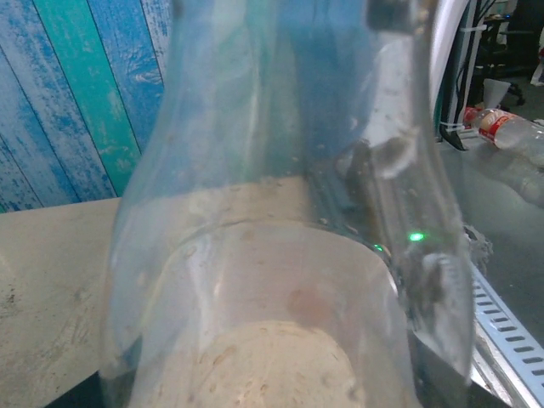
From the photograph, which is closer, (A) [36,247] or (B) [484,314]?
(B) [484,314]

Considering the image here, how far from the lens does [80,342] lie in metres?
0.364

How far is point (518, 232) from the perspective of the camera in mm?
445

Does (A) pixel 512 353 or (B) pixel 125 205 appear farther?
(B) pixel 125 205

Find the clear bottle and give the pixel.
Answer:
(280, 255)

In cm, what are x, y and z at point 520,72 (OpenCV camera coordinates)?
(234.8, -125.2, 311.7)

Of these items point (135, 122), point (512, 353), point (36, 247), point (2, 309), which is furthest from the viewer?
point (135, 122)

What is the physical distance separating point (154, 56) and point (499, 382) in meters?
0.638

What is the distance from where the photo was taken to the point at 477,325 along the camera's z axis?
0.334 metres

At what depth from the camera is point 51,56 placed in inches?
21.77

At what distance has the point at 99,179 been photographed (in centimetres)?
68.1

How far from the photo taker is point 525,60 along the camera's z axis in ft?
10.004

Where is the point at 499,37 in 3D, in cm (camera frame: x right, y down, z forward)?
(203.2, -149.9, 295.3)

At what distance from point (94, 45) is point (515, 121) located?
0.746m

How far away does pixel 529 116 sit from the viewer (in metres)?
2.483

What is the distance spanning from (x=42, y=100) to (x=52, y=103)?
17mm

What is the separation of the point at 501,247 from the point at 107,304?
494 mm

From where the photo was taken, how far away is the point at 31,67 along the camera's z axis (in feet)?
1.835
